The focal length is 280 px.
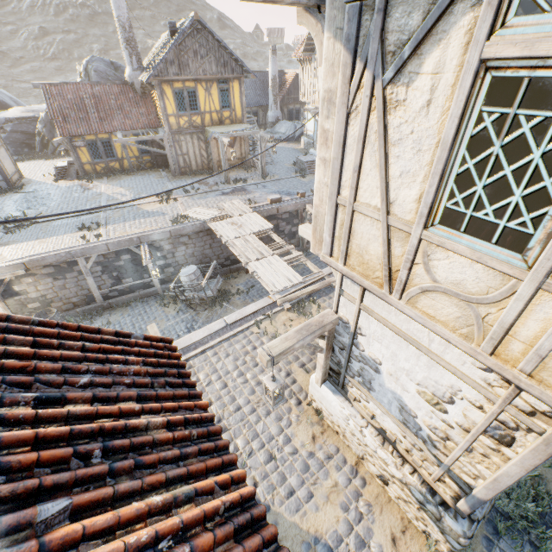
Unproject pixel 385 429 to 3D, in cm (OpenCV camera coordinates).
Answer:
(197, 276, 497)

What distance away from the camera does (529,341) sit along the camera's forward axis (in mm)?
2395

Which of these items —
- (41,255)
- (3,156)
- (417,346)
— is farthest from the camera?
(3,156)

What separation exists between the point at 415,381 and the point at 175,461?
3.23m

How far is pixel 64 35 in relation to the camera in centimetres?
6381

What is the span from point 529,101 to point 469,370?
8.76 ft

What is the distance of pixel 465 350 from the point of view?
286cm

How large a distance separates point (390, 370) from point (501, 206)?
2899 millimetres

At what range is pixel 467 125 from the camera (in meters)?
2.19

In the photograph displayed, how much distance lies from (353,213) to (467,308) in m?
1.61

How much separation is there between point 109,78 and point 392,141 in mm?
32188

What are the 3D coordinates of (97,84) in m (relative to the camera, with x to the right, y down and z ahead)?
(-12.83, -13.75, 19.78)

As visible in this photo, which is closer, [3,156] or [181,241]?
[181,241]

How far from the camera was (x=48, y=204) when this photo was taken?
55.0 ft

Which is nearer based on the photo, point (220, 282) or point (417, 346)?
point (417, 346)

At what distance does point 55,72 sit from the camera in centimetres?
5556

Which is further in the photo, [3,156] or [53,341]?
[3,156]

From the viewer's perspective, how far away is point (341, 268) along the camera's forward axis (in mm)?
3967

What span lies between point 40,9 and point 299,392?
108450 millimetres

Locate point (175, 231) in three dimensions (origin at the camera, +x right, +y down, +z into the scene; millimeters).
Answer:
(-5077, -2244, 13945)

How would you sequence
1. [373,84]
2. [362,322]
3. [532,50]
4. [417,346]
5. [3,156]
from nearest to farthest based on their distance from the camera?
[532,50]
[373,84]
[417,346]
[362,322]
[3,156]

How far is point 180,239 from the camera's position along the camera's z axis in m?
14.4

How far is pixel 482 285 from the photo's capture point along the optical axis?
2535 mm
